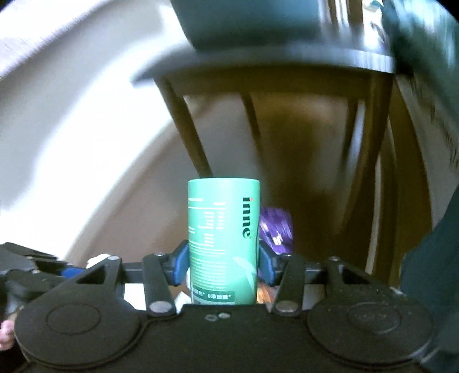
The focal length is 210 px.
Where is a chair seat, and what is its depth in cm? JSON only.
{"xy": [258, 57], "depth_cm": 20.7}
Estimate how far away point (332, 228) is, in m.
0.51
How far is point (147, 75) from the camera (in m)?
0.28
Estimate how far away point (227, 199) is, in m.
0.11
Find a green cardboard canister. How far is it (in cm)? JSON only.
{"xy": [224, 241], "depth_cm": 10.6}
